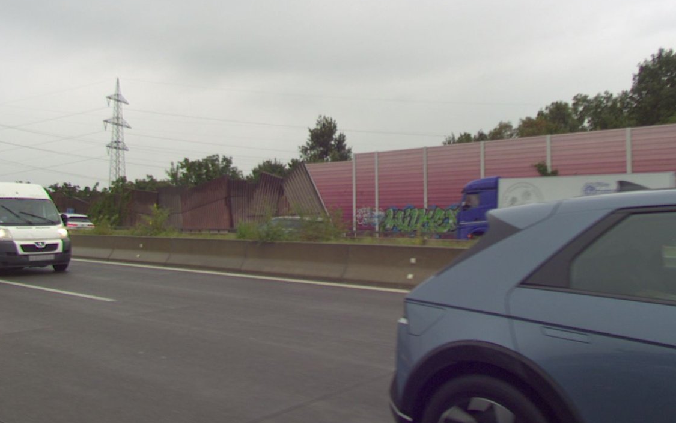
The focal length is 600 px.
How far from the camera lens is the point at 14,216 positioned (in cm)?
1862

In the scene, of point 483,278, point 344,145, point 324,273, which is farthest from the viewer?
point 344,145

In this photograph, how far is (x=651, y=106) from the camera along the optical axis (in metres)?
59.9

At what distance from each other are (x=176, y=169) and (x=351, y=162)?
77.3 ft

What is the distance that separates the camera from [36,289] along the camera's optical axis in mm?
12652

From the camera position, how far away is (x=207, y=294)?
450 inches

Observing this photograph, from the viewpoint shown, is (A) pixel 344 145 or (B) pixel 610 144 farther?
(A) pixel 344 145

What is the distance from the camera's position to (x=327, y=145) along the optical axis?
52.7 metres

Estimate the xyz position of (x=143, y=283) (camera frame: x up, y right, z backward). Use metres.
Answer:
(-1.55, -4.27, -13.27)

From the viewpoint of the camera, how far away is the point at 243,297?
1118 centimetres

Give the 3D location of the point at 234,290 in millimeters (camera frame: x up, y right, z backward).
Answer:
(-1529, -2056, -11900)

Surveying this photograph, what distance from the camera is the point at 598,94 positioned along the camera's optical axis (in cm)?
6429

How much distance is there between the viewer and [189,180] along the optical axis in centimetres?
6645

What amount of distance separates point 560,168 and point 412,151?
384 inches

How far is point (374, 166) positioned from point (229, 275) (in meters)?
25.8

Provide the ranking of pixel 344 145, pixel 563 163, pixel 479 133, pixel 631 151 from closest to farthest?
pixel 631 151 < pixel 563 163 < pixel 479 133 < pixel 344 145

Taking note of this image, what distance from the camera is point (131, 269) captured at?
685 inches

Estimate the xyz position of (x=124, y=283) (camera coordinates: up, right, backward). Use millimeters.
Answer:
(-1565, -4792, -13516)

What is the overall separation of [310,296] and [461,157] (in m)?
26.0

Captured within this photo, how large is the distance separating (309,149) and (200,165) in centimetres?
1704

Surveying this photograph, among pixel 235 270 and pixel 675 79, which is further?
pixel 675 79

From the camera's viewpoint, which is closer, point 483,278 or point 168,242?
point 483,278

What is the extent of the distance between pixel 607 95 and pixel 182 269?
59.0 m
